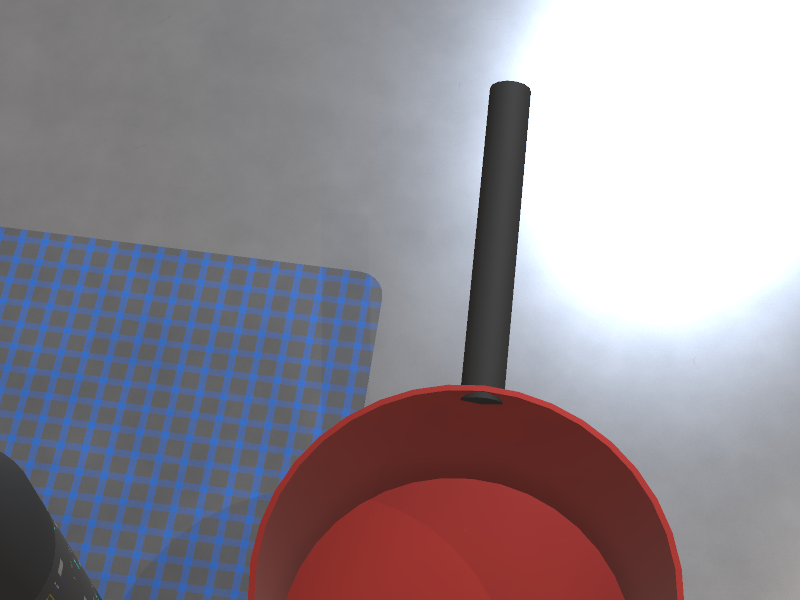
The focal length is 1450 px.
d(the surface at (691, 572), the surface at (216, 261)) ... 332 millimetres
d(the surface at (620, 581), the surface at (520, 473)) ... 78 millimetres
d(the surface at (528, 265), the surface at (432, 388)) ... 189 millimetres
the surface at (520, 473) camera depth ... 782 millimetres
